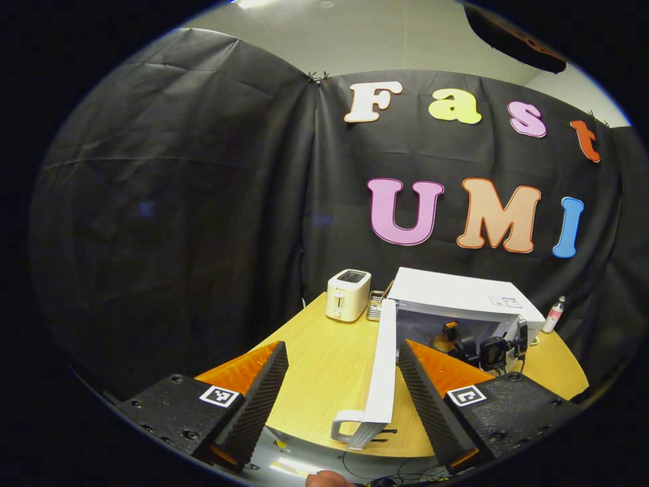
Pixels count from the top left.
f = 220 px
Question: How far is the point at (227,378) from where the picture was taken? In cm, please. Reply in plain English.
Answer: The point at (227,378) is at a depth of 8 cm.

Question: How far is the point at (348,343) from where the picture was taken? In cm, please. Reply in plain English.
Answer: The point at (348,343) is at a depth of 60 cm.

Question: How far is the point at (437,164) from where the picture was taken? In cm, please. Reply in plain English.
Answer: The point at (437,164) is at a depth of 72 cm.

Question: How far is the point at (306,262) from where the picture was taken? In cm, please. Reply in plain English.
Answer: The point at (306,262) is at a depth of 105 cm.

